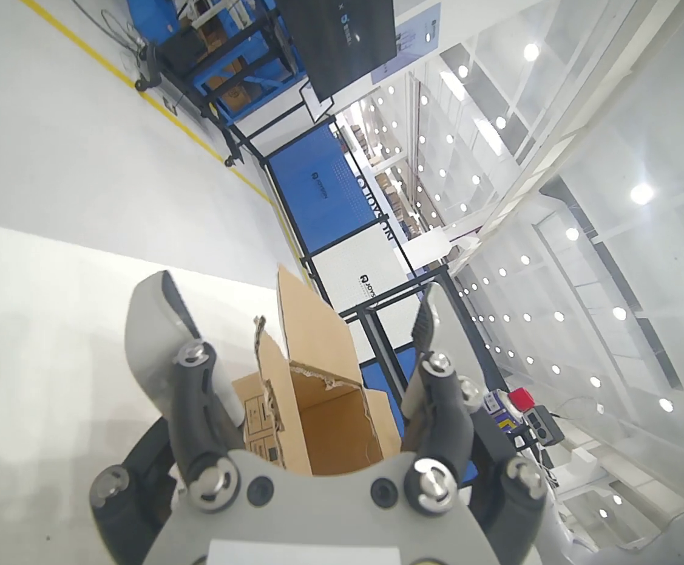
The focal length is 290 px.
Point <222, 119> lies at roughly 280.5 cm from the camera.
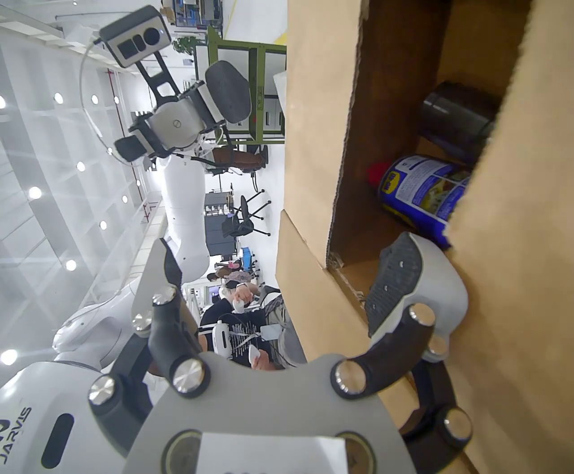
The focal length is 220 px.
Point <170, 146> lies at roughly 25.0 cm from the camera.
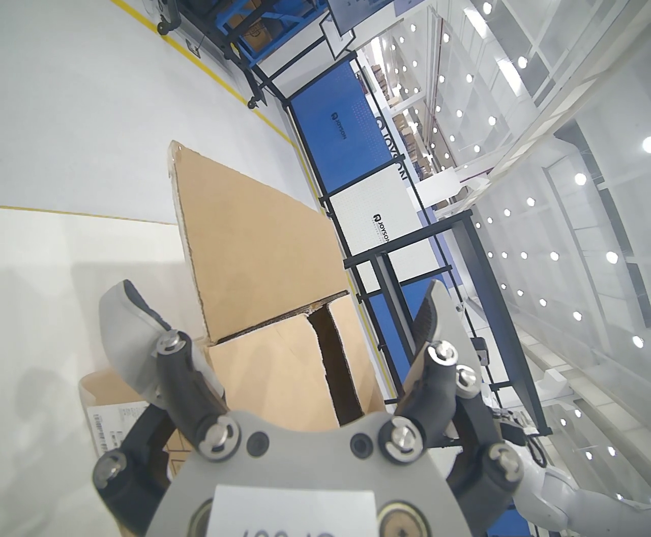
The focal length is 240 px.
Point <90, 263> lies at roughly 23.1 cm from the camera.
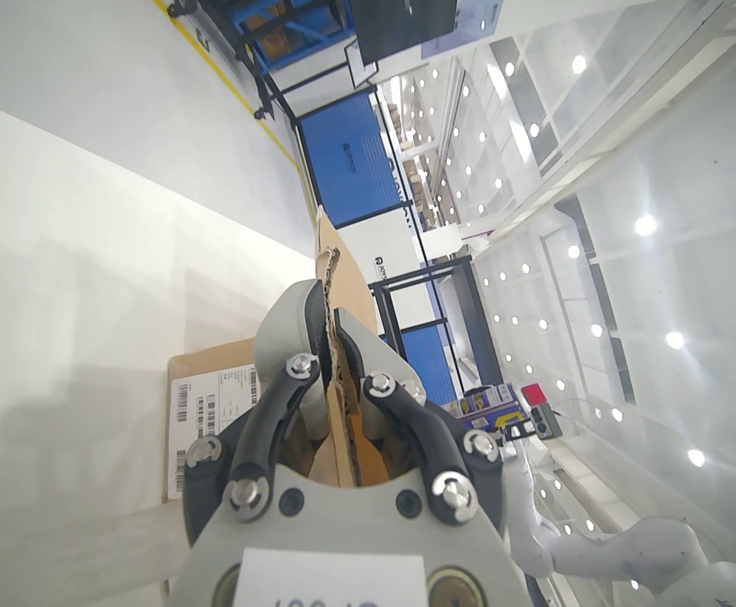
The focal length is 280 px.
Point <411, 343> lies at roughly 316.6 cm from the camera.
